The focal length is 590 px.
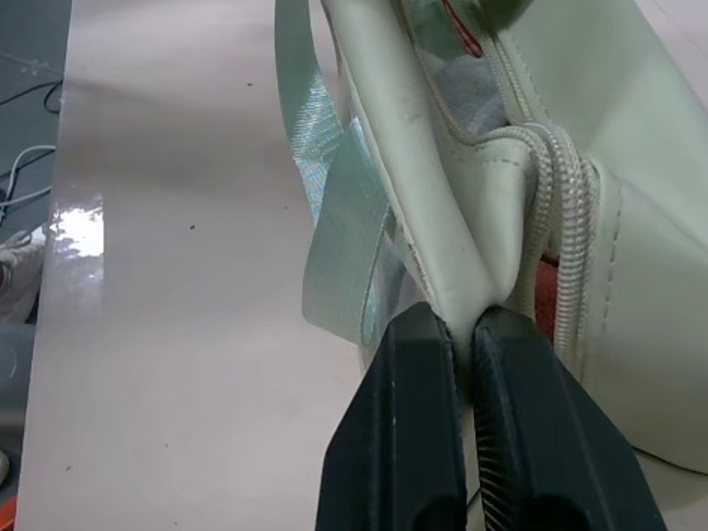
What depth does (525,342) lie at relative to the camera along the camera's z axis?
7.5 cm

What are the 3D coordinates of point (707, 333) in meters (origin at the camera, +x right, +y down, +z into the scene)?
(0.064, 0.012, 0.103)

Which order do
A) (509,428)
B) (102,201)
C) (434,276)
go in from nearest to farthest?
1. (509,428)
2. (434,276)
3. (102,201)

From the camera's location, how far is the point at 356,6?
0.109m

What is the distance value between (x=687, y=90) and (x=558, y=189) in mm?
54

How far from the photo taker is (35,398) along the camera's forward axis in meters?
0.248

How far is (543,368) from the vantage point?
2.79 inches

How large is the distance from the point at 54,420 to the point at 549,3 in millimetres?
231

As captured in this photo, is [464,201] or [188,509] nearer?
[464,201]

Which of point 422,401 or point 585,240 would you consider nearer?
point 422,401

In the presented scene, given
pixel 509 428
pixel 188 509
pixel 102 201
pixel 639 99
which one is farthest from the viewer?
pixel 102 201

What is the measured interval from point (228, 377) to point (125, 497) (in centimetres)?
5.5

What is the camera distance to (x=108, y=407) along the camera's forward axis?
241mm

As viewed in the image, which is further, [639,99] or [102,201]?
[102,201]

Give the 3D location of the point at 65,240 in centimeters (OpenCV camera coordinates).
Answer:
(-13.9, -1.2, 29.6)

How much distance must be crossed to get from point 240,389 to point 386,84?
16.8cm

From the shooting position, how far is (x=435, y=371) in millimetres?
71

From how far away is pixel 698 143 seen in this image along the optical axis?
0.112m

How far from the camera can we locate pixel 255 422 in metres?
0.229

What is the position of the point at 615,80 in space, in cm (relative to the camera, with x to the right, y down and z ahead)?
(6.0, -4.3, 13.1)

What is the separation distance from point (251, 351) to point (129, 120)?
0.574 feet

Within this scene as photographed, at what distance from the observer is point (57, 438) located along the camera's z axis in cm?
23.7

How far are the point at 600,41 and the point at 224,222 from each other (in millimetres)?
199
